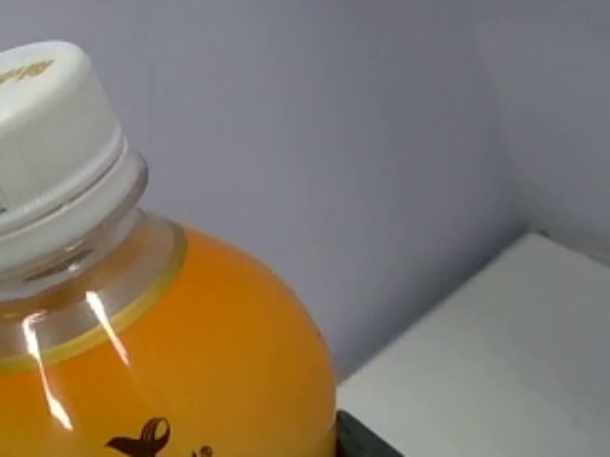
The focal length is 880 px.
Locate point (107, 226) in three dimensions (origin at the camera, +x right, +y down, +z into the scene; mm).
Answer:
(-25, 0, 109)

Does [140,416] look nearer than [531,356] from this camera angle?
Yes

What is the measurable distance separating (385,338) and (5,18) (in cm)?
45.4

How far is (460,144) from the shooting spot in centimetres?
79.2

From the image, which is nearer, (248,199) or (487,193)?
(248,199)

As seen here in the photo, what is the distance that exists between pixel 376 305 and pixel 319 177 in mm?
150

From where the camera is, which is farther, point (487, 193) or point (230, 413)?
point (487, 193)

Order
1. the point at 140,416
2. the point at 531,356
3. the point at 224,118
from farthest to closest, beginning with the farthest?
1. the point at 531,356
2. the point at 224,118
3. the point at 140,416

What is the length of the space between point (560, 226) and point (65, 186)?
2.522ft

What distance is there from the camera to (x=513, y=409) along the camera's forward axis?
0.701 meters

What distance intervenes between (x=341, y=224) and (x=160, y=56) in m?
0.223

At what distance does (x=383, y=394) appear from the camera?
75.9cm

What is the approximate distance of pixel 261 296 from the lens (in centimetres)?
12.2

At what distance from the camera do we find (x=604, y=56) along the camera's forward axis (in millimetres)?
656

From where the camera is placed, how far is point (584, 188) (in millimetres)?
765

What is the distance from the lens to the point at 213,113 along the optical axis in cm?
65.9

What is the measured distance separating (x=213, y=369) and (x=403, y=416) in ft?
2.118

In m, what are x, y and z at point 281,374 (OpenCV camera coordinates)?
(-0.003, 0.019, 0.116)

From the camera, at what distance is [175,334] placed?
10.9 centimetres

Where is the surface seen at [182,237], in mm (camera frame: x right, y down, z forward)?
(-17, 1, 121)

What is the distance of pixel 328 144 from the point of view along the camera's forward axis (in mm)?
722

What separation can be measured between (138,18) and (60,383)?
1.747ft

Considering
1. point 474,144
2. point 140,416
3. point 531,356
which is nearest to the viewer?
point 140,416
